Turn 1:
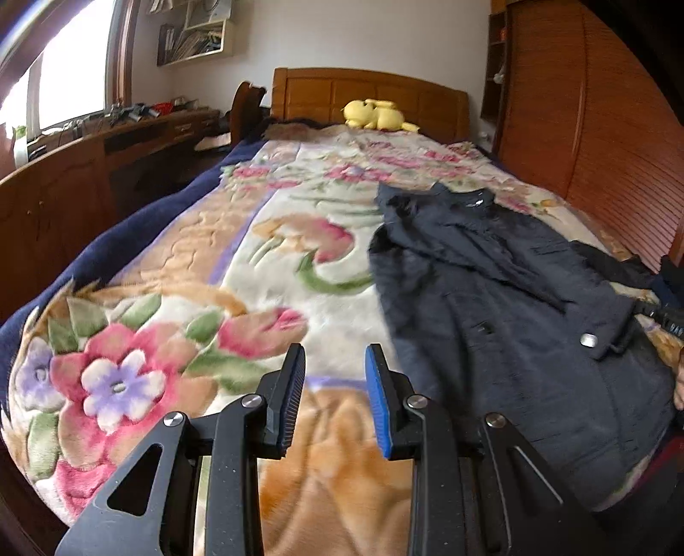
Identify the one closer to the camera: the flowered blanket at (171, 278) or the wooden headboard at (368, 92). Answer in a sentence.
Pretty sure it's the flowered blanket.
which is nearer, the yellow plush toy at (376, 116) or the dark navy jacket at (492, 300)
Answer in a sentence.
The dark navy jacket is nearer the lens.
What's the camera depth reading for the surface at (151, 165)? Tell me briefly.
Roughly 976mm from the viewpoint.
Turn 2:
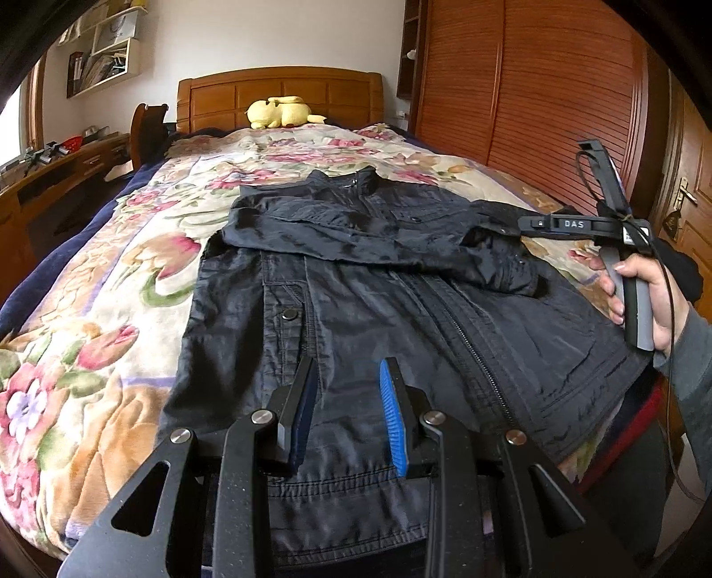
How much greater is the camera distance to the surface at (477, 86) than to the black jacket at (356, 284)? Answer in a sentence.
My estimate is 645mm.
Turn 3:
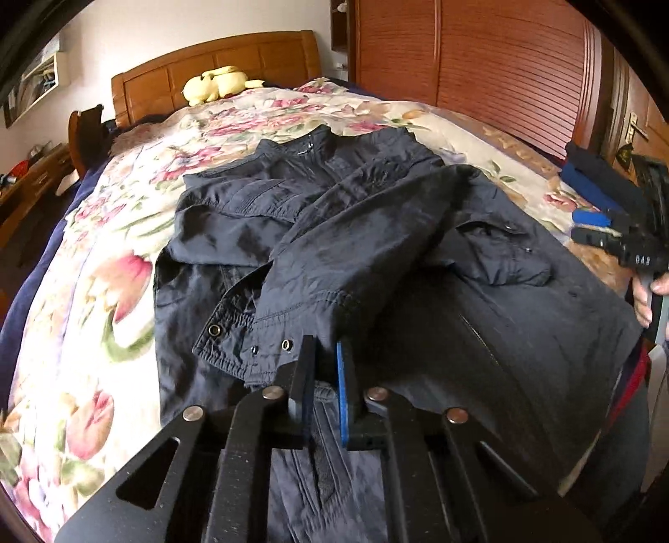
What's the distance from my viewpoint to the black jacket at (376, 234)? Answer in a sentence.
It's 231mm away.
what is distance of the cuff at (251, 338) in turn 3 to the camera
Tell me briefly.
Around 189mm.
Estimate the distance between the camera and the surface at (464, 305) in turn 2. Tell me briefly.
Roughly 268mm from the viewpoint.
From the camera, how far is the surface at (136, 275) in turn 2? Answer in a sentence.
I'd say 314mm.
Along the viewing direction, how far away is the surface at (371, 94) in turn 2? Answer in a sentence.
It's about 1607mm away.
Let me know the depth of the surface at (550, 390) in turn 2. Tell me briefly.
Maybe 176mm.
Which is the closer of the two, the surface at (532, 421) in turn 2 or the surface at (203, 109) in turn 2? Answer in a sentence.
The closer one is the surface at (532, 421) in turn 2.
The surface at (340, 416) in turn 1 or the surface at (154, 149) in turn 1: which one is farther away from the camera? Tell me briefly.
The surface at (154, 149) in turn 1, I'd say.
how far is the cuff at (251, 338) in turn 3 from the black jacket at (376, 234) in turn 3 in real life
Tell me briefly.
roughly 141mm
